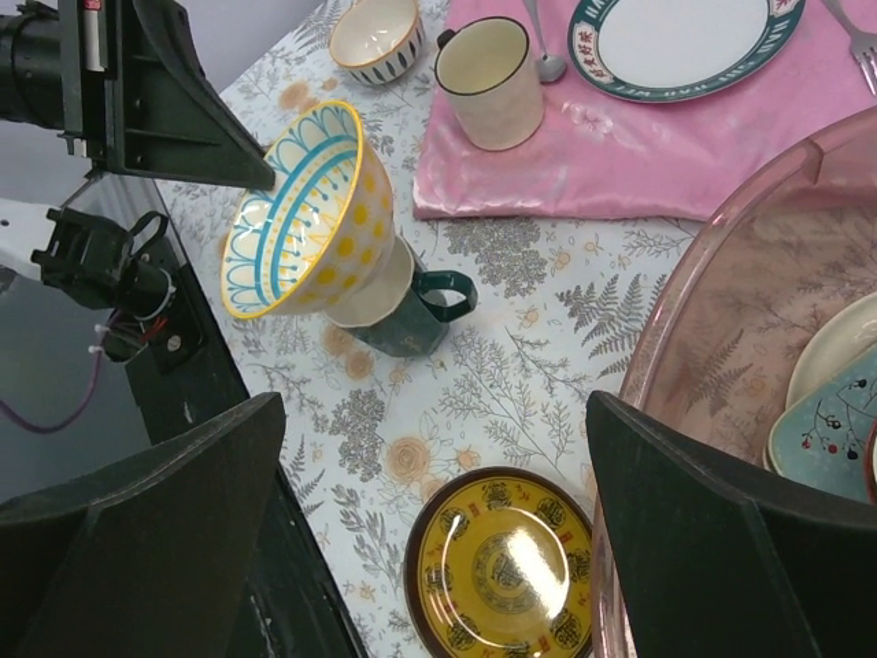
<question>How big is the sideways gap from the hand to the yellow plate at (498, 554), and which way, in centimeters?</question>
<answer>Around 4.5 centimeters right.</answer>
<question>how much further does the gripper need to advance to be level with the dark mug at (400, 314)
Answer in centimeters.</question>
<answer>18.5 centimeters along the approach axis.</answer>
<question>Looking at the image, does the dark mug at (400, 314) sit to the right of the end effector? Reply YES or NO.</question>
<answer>NO</answer>
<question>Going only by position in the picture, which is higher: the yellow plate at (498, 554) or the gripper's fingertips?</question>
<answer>In the picture, the gripper's fingertips appear higher than the yellow plate at (498, 554).</answer>
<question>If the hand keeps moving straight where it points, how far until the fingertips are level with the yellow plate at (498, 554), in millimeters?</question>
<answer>51 millimeters in the pointing direction.</answer>
